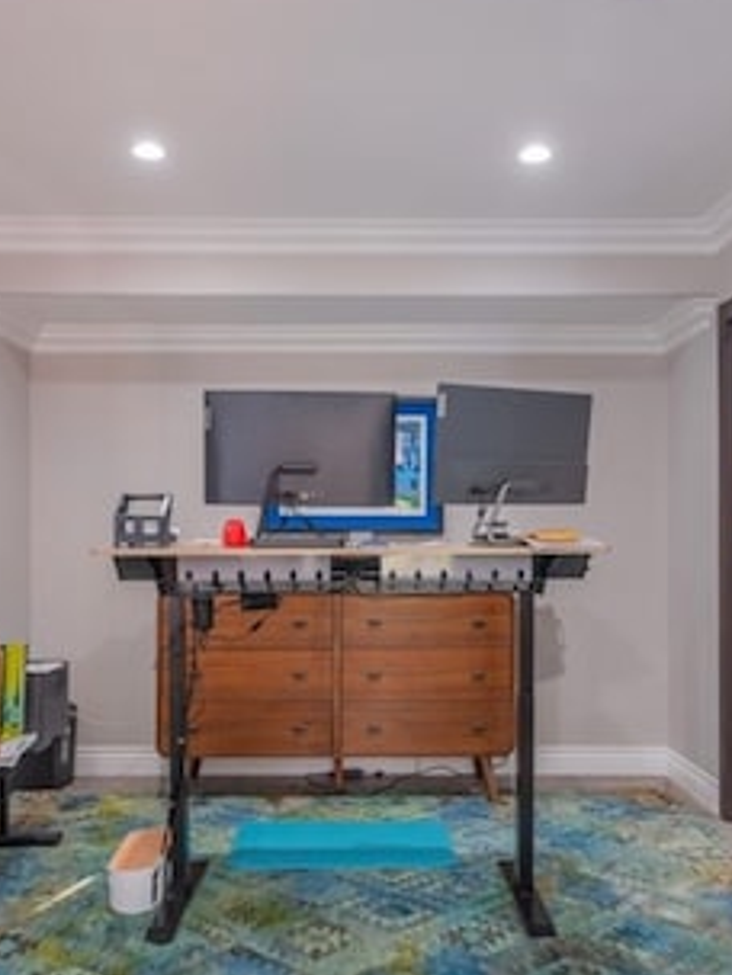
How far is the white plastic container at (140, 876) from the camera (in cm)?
262.7
